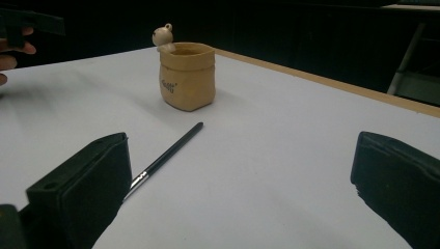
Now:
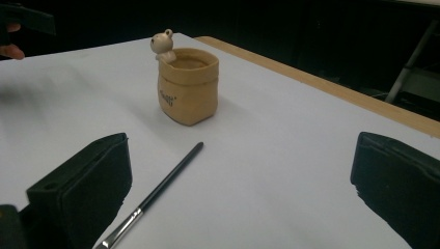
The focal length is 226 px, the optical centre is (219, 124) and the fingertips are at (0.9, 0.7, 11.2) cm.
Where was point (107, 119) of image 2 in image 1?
[113, 110]
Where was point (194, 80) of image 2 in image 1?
[192, 65]
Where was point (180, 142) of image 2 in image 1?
[181, 124]
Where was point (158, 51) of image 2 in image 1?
[159, 43]
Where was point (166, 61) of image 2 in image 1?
[167, 51]
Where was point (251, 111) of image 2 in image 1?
[249, 99]
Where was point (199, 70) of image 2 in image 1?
[197, 56]
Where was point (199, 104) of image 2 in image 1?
[198, 89]
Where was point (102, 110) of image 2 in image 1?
[108, 103]
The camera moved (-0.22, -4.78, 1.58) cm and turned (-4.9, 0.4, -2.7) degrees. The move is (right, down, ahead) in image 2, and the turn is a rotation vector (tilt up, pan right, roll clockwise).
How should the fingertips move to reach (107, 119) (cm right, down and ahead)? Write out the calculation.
Match in image 1: (113, 110)
Lens distortion: small
Corrected for the turn = (113, 110) rotated by (4.9, -0.4, 2.7) degrees = (111, 85)
Disparity in y = 85 - 119 = -34 px
Pixels from centre = 85 - 124 = -39 px
Depth = (focal length * move down - pixels from centre * move ahead) / disparity = (226 * (-4.78) - (-39) * 1.58) / (-34) = (-1080.28 - (-61.62)) / (-34) = -1018.66 / (-34) = 30.0 cm
Right of the camera = (x - centre x) * depth / focal length = (107 - 219) * 30.0 / 226 = -14.9 cm
Down from the camera = (y - centre y) * depth / focal length = (119 - 124) * 30.0 / 226 = -0.7 cm
From the fingertips = (right, down, depth) - fingertips = (-14.9, -0.7, 30.0) - (0.9, 0.7, 11.2) = (-15.8, -1.4, 18.8) cm
If I closed now, would that point be between the fingertips? no
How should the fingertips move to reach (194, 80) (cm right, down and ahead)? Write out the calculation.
Match in image 1: (192, 65)
Lens distortion: small
Corrected for the turn = (192, 65) rotated by (4.9, -0.4, 2.7) degrees = (193, 42)
Disparity in y = 42 - 80 = -38 px
Pixels from centre = 42 - 124 = -82 px
Depth = (focal length * move down - pixels from centre * move ahead) / disparity = (226 * (-4.78) - (-82) * 1.58) / (-38) = (-1080.28 - (-129.56)) / (-38) = -950.72 / (-38) = 25.0 cm
Right of the camera = (x - centre x) * depth / focal length = (194 - 219) * 25.0 / 226 = -2.8 cm
Down from the camera = (y - centre y) * depth / focal length = (80 - 124) * 25.0 / 226 = -4.9 cm
From the fingertips = (right, down, depth) - fingertips = (-2.8, -4.9, 25.0) - (0.9, 0.7, 11.2) = (-3.7, -5.6, 13.8) cm
If I closed now, would that point be between the fingertips? no
